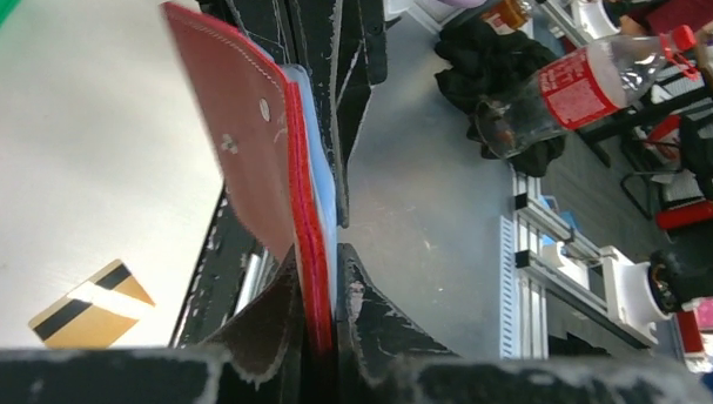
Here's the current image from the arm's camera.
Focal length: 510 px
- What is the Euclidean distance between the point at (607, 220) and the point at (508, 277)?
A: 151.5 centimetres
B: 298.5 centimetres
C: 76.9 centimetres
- B
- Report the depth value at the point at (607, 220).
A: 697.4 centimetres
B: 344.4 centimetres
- B
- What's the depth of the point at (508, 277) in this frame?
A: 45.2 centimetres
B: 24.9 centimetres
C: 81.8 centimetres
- C
